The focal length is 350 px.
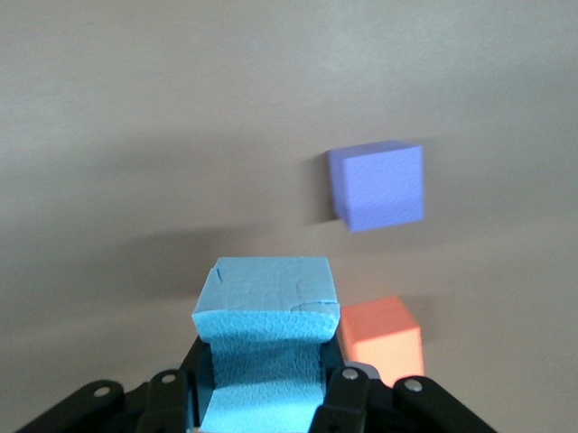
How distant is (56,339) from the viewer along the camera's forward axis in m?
0.354

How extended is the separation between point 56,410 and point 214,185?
0.776 ft

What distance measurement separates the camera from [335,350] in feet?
0.443

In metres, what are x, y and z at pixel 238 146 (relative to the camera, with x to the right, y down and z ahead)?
(-0.046, -0.063, 0.310)

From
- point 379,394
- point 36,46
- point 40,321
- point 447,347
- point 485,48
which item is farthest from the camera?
point 447,347

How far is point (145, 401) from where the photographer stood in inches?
4.06

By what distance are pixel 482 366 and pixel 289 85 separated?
393 mm

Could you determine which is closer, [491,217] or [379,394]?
[379,394]

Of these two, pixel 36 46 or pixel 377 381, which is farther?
pixel 36 46

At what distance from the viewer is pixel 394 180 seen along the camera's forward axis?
0.271 meters

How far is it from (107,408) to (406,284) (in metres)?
0.323

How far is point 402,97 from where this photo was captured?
309mm

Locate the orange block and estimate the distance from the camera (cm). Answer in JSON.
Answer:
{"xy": [380, 336], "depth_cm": 32.4}

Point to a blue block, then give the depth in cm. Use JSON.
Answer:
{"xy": [265, 317], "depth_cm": 13.8}

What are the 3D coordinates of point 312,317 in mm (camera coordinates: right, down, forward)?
(8, 39, 136)

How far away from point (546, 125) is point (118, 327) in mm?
466

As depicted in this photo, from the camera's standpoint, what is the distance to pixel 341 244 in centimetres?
34.9

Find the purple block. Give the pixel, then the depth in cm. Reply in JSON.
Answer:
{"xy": [377, 185], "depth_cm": 27.1}

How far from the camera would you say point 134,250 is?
13.07 inches

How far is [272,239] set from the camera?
34.1cm
